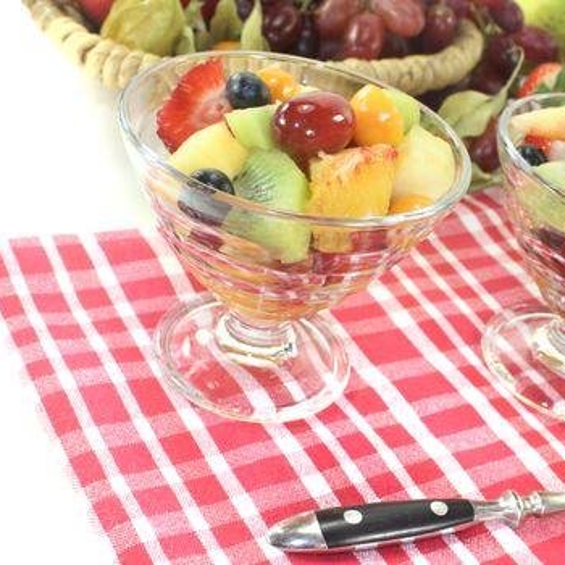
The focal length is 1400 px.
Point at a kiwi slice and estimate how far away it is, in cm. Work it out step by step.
Location: (273, 194)
Opposite edges: (262, 150), (283, 262)
Size in pixels = sqrt((283 - 262)**2 + (262 - 150)**2) = 114 px
Actual size ~ 3.1 cm
Distance = focal length * actual size / size in pixels = 1400 * 3.1 / 114 = 38.1 cm
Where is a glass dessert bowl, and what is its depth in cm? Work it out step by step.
Location: (278, 217)
Opposite edges: (246, 420), (304, 62)
Size in pixels = sqrt((304 - 246)**2 + (420 - 62)**2) = 363 px
Actual size ~ 10.5 cm
Distance = focal length * actual size / size in pixels = 1400 * 10.5 / 363 = 40.5 cm
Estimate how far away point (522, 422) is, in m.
0.45
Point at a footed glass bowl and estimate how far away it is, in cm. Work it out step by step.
Location: (259, 275)
Opposite edges: (236, 52), (284, 420)
Size in pixels = sqrt((284 - 236)**2 + (420 - 52)**2) = 371 px
Actual size ~ 11.1 cm
Distance = focal length * actual size / size in pixels = 1400 * 11.1 / 371 = 41.9 cm
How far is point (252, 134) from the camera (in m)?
0.40
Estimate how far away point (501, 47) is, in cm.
60.3
